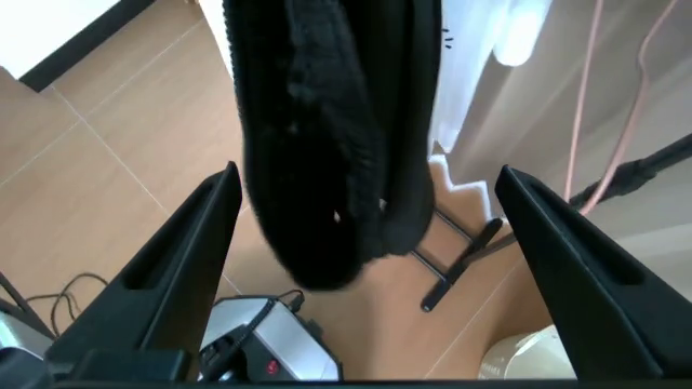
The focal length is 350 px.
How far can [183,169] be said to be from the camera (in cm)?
136.3

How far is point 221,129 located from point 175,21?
0.63 m

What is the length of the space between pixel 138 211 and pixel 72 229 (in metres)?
0.25

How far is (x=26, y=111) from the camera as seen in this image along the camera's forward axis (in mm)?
1475

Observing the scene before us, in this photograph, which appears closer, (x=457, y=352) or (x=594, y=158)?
(x=594, y=158)

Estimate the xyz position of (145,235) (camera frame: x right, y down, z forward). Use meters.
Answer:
(-0.717, 0.165, 1.278)

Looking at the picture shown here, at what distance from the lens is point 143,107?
1468 mm

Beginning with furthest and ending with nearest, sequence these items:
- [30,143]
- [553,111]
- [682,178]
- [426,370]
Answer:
1. [30,143]
2. [426,370]
3. [553,111]
4. [682,178]

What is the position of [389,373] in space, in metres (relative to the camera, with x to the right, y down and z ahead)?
(0.150, 0.566, 1.073)

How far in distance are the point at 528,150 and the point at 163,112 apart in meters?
1.36

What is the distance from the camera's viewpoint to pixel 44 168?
4.522ft

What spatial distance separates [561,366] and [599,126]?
0.78 metres

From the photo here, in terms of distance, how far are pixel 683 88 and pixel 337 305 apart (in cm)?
97.4

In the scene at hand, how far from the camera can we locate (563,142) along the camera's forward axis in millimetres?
759

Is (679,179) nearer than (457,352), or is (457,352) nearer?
(679,179)

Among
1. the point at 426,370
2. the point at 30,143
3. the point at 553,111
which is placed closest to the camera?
the point at 553,111

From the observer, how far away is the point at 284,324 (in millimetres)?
918

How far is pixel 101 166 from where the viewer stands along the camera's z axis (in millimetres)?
1378

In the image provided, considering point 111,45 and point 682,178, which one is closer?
point 682,178

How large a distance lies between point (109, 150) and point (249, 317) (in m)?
0.97

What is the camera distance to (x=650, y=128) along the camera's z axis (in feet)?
1.93

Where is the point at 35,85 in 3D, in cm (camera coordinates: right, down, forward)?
(-126.9, -43.0, 144.5)

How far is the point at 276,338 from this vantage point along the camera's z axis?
90.6 cm
